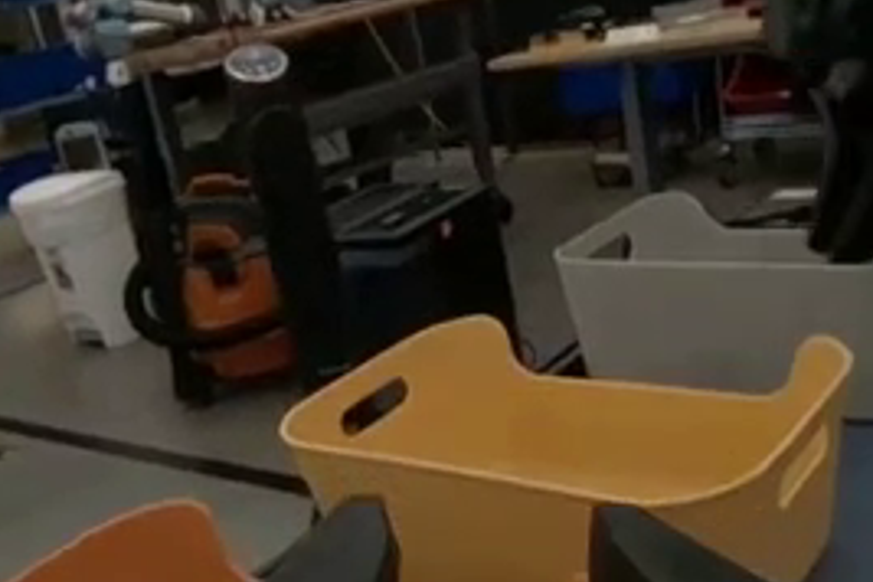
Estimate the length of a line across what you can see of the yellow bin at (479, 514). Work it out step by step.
True size ≈ 19.7 cm
Edges: (300, 465), (832, 496)
Size in pixels = sqrt((832 - 300)^2 + (496 - 465)^2) = 533 px
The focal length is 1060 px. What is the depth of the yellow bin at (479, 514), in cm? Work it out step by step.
Depth = focal length * true size / size in pixels = 1060 * 19.7 / 533 = 39.2 cm
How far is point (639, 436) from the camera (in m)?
0.471
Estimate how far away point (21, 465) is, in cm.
295.9
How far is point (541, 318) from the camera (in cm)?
298.2
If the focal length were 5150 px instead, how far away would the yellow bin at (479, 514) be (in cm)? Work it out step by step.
Depth = focal length * true size / size in pixels = 5150 * 19.7 / 533 = 190.3 cm
